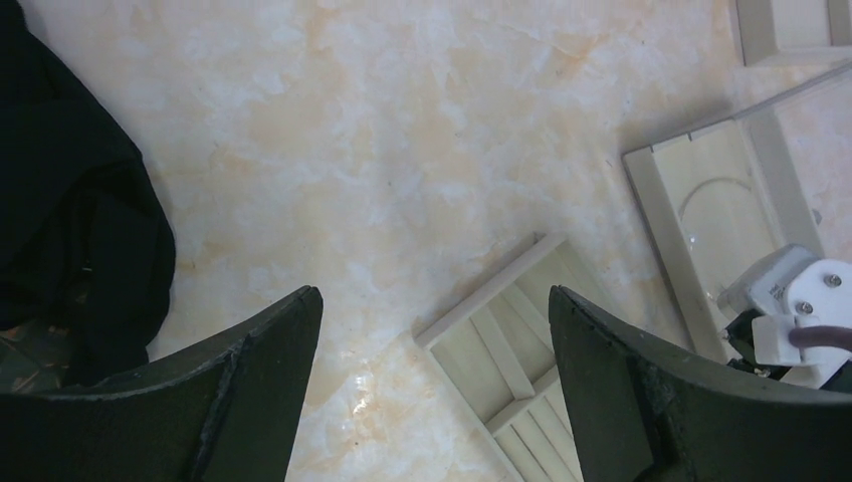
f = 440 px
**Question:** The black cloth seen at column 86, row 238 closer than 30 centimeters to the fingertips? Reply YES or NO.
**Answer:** YES

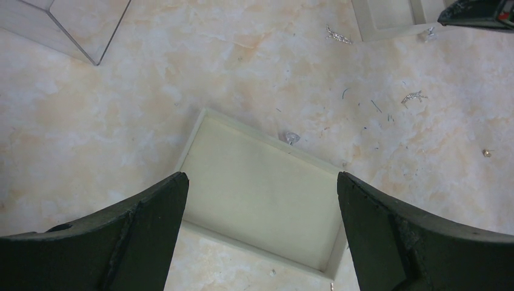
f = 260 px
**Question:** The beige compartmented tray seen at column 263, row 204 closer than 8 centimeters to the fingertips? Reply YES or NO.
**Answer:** NO

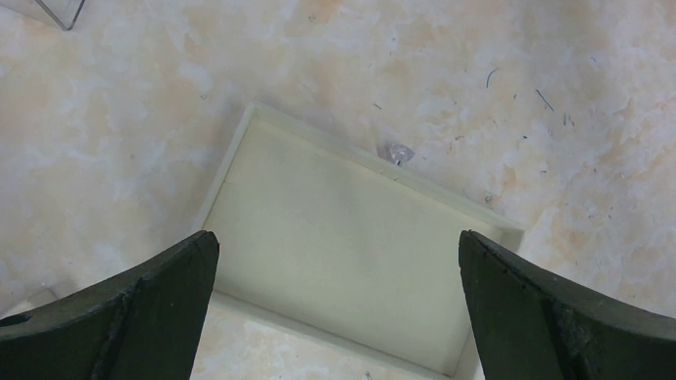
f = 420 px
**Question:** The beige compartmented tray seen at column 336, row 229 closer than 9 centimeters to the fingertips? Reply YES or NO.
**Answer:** NO

